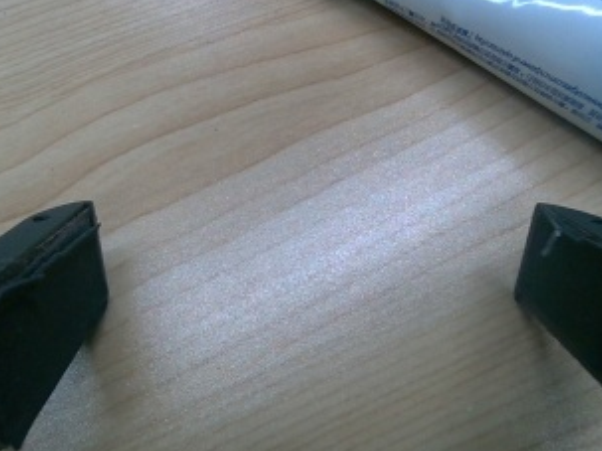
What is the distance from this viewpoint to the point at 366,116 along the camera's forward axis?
0.392ft

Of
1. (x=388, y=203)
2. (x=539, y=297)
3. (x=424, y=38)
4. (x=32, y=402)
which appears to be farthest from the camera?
(x=424, y=38)

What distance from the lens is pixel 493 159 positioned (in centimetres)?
11.7

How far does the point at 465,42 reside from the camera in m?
0.119

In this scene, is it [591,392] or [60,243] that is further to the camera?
[591,392]

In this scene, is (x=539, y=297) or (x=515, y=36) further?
(x=515, y=36)

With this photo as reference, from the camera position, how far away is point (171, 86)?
0.120m

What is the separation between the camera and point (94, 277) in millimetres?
81

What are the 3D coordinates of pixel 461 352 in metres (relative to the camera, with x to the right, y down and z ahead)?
(0.036, 0.028, 0.097)

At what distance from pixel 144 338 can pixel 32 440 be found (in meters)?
0.029

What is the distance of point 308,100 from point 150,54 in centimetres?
4.9

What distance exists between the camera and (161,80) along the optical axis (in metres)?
0.121

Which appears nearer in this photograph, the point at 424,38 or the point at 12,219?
the point at 12,219

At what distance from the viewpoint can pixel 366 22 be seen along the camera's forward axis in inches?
5.23

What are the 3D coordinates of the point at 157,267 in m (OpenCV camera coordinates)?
(-0.034, 0.010, 0.100)

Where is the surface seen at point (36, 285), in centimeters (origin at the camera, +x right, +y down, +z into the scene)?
(-4.0, 0.9, 6.4)

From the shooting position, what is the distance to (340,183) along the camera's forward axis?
0.365 ft

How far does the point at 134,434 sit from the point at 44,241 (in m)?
0.045

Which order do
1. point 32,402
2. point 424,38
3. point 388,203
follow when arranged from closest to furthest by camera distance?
1. point 32,402
2. point 388,203
3. point 424,38

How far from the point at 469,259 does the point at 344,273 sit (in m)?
0.031

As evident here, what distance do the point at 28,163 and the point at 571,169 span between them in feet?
0.468

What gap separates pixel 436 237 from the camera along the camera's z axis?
0.352 ft

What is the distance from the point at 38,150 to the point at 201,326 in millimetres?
65
